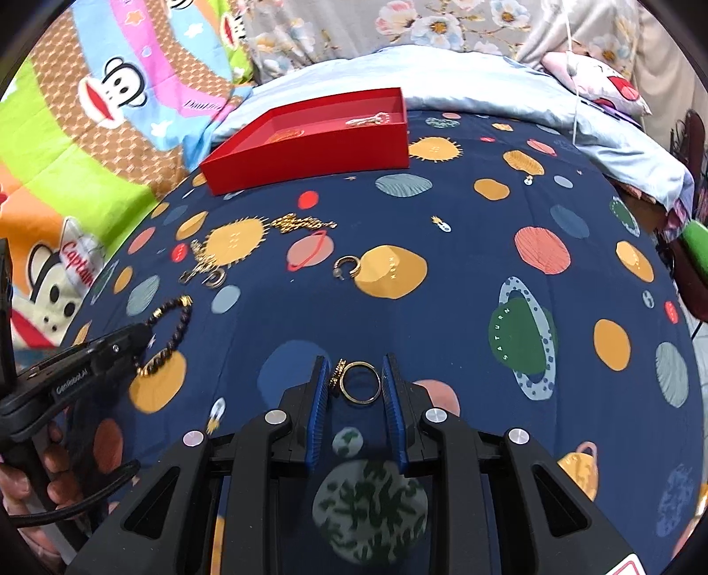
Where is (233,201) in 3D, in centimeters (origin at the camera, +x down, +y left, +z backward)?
(-11.0, 13.8, -27.5)

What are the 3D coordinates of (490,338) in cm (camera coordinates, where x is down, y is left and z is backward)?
(2.2, -7.2, -13.3)

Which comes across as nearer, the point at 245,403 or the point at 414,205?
the point at 245,403

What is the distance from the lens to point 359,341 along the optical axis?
14.7cm

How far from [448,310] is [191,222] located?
29.0 cm

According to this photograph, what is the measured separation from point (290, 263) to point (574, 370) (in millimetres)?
197

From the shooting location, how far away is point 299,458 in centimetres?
6.2

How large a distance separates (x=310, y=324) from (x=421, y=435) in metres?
0.103

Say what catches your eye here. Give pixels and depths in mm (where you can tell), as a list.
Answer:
- pale blue quilt (509,97): 348 mm
- gold ring (362,383)
- navy planet-print cloth (487,248): 172 mm
- small earring (528,179): 219 mm

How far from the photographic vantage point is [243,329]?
16.5 centimetres

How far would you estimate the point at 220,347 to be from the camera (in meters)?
0.159

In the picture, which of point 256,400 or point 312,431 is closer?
point 312,431

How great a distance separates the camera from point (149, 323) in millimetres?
184

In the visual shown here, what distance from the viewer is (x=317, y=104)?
1.280 ft

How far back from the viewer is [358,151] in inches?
9.44

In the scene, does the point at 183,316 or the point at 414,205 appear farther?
the point at 414,205

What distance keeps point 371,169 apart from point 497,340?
0.206m

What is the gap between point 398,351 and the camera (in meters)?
0.140
